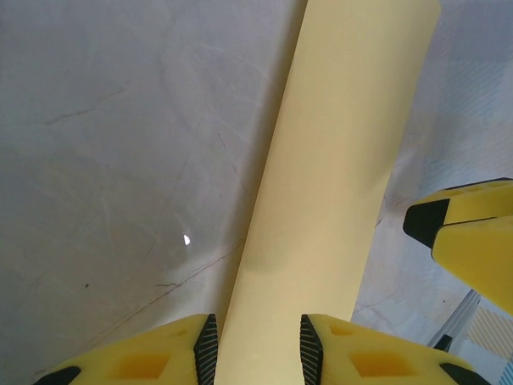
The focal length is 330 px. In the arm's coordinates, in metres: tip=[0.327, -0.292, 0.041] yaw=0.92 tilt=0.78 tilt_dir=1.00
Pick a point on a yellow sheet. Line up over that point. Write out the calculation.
Yellow sheet: at (360, 48)
Where the gripper would land: (209, 295)
Offset right in the image ≈ 0.071 m
Offset up in the image ≈ 0.073 m
Image right, in the arm's axes = (cos(yaw), sin(yaw)) = (cos(0.92), sin(0.92)) = (0.606, 0.796)
Image up, in the arm's axes = (-sin(yaw), cos(yaw)) = (-0.796, 0.606)
Move = offset right × image right + offset up × image up = 0.071 × (0.606, 0.796) + 0.073 × (-0.796, 0.606) = (-0.015, 0.101) m
New position = tip + move = (0.327, -0.292) + (-0.015, 0.101) = (0.312, -0.191) m
Length of the move = √((-0.015)² + 0.101²) = 0.102 m
Lined up before moving (within 0.02 m)? 0.102 ≥ 0.02, so no
